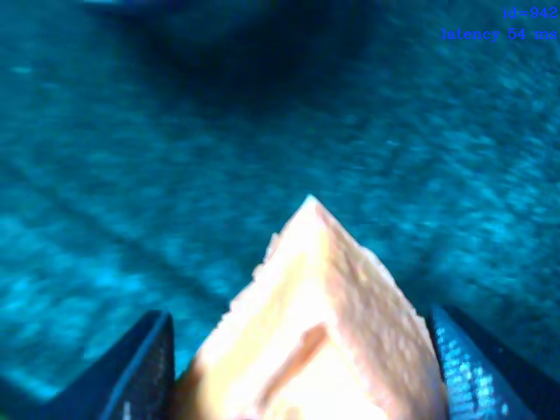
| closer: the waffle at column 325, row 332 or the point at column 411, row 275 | waffle at column 325, row 332 |
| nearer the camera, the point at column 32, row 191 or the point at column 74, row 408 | point at column 74, row 408 |
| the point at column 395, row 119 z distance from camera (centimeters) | 18.0 |
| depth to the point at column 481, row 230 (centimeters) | 18.8 |
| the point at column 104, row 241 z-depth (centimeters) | 20.0 |
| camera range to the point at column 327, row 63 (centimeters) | 17.6 |
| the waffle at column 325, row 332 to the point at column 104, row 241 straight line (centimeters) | 13.3 |
